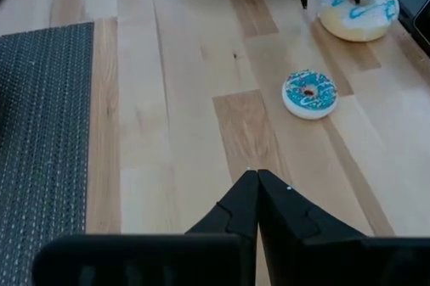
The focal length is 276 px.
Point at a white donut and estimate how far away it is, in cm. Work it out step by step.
Pixel: (358, 14)
Opposite edges: (319, 11), (399, 11)
Apparent size = 399 - 319 = 80 px
Physical size: about 8.1 cm
Depth = focal length * physical size / apparent size = 276 * 8.1 / 80 = 27.9 cm
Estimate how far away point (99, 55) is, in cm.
29.1
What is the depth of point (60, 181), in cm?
21.8
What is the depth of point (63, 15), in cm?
32.6
